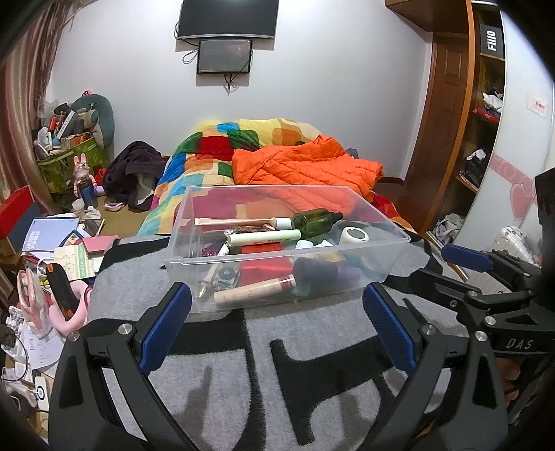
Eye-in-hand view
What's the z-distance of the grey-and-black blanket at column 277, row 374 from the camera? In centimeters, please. 14.5 cm
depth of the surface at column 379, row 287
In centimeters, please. 9.8 cm
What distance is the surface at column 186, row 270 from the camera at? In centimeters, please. 15.6 cm
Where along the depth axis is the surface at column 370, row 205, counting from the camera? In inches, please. 11.3 in
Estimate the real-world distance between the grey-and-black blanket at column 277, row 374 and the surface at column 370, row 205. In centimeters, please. 24.7 cm
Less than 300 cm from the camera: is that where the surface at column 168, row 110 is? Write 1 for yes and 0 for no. 1
